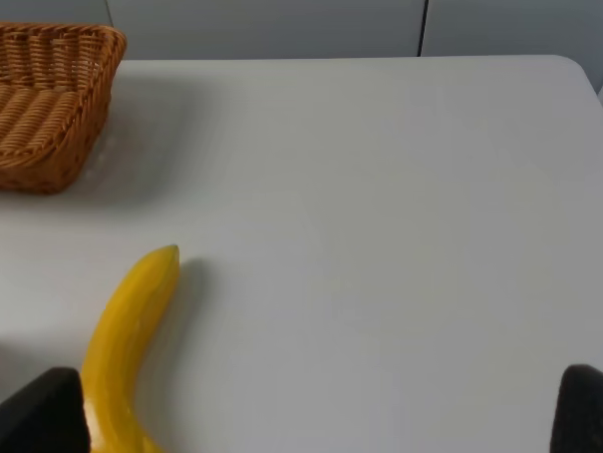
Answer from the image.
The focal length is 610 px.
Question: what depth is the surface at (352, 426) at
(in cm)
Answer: 38.5 cm from the camera.

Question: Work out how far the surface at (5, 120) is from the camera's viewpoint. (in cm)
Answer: The depth is 58.4 cm.

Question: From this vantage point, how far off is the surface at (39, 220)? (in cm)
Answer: Estimated at 51.2 cm.

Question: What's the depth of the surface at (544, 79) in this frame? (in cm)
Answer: That's 64.9 cm.

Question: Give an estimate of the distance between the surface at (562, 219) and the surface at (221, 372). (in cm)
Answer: ~30.6 cm

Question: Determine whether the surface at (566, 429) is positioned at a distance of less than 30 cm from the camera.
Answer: yep

